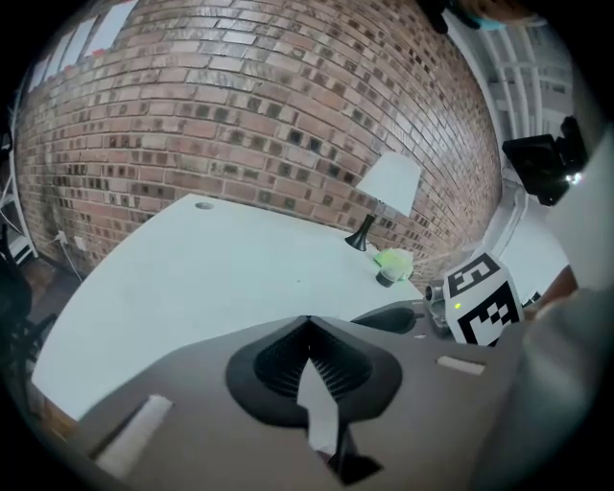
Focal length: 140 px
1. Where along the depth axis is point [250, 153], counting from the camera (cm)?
approx. 42.4 cm
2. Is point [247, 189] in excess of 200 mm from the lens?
yep
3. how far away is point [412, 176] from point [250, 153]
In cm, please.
approx. 53.2 cm
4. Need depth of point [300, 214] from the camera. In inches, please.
approx. 23.4 in
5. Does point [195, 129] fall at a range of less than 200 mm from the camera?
nope
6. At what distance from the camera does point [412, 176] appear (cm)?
approx. 37.3 cm
